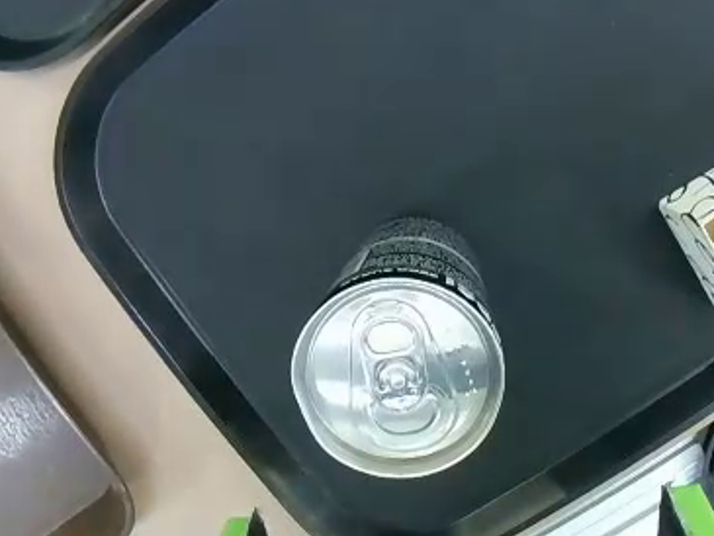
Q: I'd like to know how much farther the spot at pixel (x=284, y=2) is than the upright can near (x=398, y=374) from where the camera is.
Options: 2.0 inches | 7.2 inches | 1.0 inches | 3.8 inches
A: 3.8 inches
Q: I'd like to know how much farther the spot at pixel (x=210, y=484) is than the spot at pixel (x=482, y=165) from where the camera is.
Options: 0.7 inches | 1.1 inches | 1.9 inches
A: 1.9 inches
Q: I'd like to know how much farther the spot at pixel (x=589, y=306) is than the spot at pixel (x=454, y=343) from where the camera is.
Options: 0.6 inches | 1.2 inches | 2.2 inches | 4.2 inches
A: 4.2 inches
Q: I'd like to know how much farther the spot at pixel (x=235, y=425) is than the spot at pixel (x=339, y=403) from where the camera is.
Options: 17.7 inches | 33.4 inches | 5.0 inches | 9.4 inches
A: 5.0 inches
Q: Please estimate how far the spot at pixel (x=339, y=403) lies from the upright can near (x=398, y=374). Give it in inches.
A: 0.6 inches.
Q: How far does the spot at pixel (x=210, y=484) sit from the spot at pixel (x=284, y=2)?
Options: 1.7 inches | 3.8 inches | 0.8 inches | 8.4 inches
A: 8.4 inches
